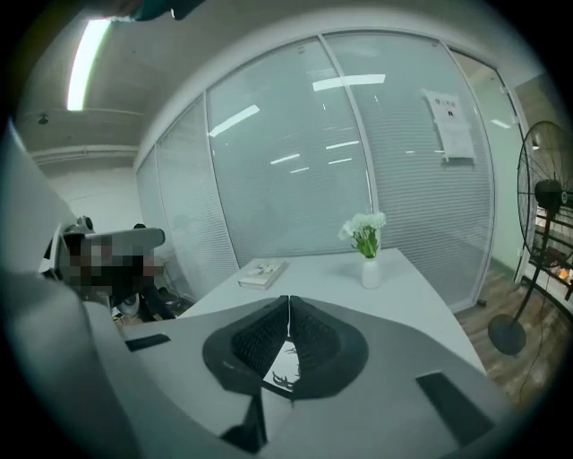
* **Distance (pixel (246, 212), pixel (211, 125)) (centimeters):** 82.9
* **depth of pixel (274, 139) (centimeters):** 77.0
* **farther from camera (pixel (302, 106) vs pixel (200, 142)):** pixel (200, 142)
